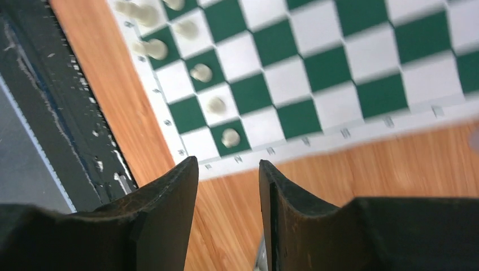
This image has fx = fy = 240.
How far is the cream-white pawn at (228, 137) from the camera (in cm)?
25.3
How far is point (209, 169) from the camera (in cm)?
27.8
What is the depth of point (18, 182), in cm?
36.8
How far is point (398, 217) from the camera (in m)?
0.032
